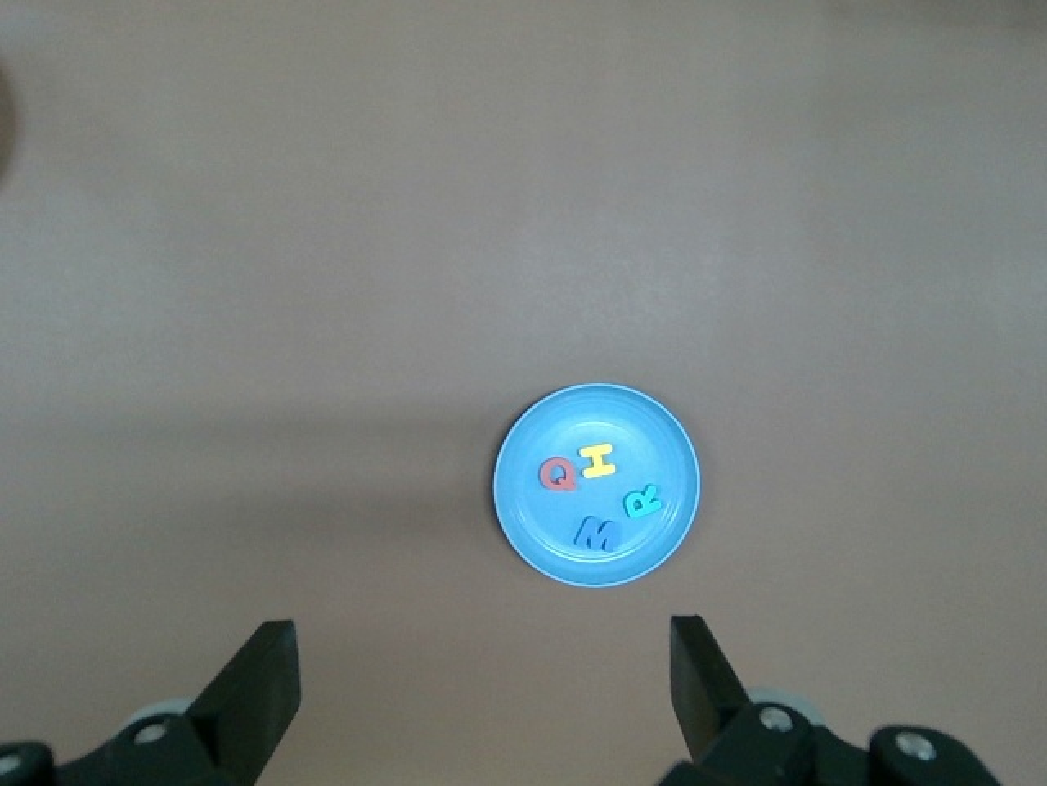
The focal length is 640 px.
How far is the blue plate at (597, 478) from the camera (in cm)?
61.2
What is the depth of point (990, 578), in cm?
64.8
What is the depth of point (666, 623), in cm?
64.0
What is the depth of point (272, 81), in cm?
58.4
